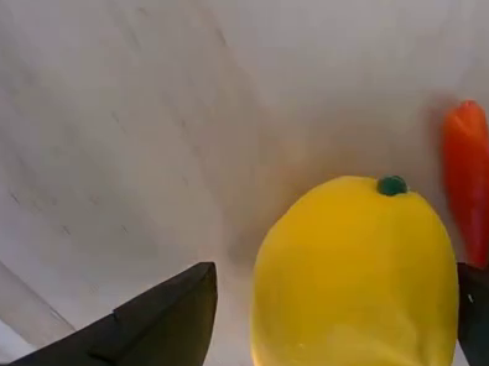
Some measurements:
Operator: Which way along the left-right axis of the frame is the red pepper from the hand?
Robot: Right
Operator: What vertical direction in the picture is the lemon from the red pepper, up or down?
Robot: Down
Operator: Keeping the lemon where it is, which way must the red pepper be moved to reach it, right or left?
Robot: Left
